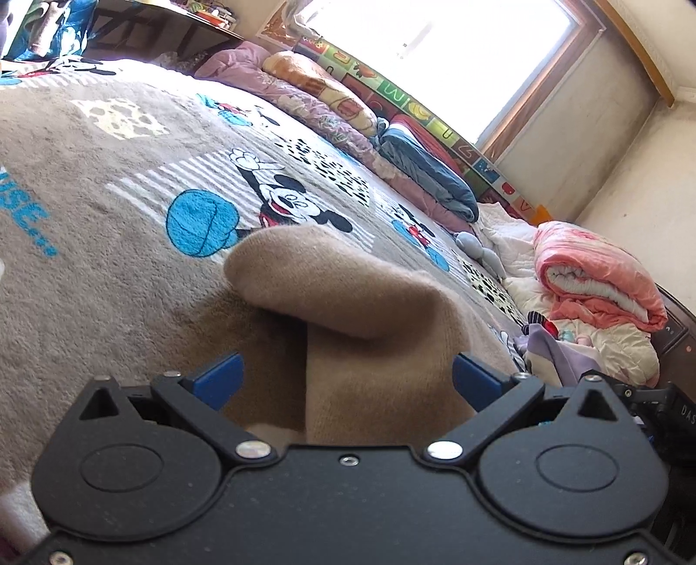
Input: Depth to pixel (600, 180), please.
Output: 1573 millimeters
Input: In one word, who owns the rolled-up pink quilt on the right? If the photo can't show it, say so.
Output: Unknown
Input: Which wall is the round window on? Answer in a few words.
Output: The window is rectangular, not round
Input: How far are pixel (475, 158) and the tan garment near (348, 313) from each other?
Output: 1697 millimeters
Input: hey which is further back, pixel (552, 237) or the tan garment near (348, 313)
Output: Pixel (552, 237)
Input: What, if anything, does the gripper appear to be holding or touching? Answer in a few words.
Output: Possibly the tan fabric; contact is unclear
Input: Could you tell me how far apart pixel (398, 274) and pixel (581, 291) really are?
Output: 996 millimeters
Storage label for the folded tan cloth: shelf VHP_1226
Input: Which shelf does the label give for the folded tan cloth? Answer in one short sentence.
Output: The label gives shelf VHP_1226.
